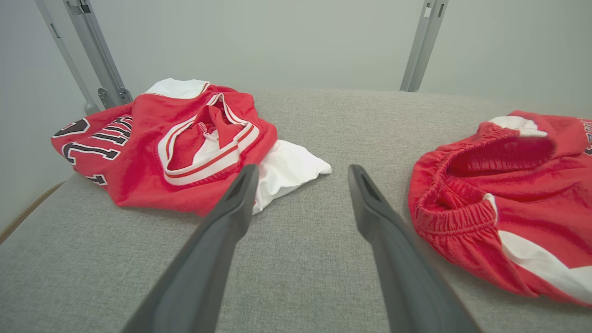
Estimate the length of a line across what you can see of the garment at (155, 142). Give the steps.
Real size ~ 28.6 cm
Edges: (57, 131), (324, 161)
Size in the image = sqrt((324 - 57)**2 + (161 - 131)**2) = 269 px
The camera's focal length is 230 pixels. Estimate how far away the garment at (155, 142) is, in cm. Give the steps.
Depth = focal length * real size / size in the image = 230 * 28.6 / 269 = 24.5 cm
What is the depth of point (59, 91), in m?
0.508
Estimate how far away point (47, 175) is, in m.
0.474
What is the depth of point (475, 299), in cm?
14.6
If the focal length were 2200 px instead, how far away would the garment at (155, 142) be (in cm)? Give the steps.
Depth = focal length * real size / size in the image = 2200 * 28.6 / 269 = 233.9 cm
